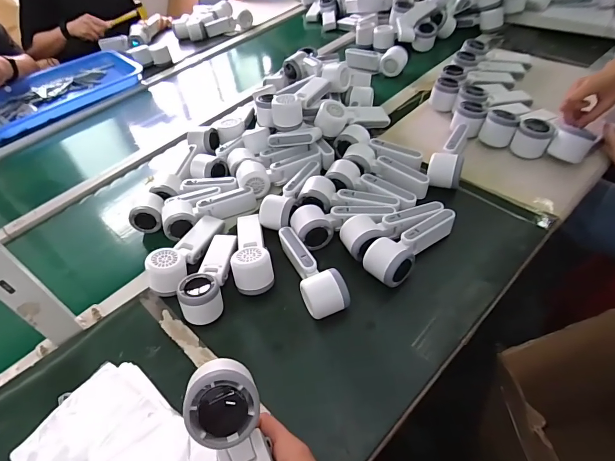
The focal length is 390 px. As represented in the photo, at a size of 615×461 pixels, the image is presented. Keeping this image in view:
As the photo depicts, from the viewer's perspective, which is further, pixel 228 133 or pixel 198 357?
pixel 228 133

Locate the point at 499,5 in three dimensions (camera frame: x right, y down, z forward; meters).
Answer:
(0.496, -0.582, 1.066)

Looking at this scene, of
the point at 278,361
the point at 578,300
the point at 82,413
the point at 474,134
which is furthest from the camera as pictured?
the point at 578,300

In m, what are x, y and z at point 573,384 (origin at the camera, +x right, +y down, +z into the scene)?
(0.630, 0.368, 0.934)

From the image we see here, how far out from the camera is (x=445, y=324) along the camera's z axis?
0.530 metres

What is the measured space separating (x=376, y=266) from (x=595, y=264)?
733 millimetres

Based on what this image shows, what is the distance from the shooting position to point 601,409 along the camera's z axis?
0.885 m

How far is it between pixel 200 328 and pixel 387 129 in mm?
572

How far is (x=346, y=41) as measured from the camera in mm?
1203

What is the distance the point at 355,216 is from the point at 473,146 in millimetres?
332

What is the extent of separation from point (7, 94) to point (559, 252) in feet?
5.375

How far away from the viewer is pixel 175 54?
141.2 cm

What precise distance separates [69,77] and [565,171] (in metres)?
1.366

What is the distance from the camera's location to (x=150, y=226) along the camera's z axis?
2.276ft

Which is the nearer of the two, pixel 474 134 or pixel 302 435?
pixel 302 435

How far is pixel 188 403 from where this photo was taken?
0.285m

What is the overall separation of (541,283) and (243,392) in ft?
3.458

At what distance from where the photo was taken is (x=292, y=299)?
0.577 meters

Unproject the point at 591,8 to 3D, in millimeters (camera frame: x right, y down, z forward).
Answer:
(693, -542, 1015)

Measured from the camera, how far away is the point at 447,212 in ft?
2.036

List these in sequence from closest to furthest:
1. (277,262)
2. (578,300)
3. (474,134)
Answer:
(277,262)
(474,134)
(578,300)

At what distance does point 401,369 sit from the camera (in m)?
0.489
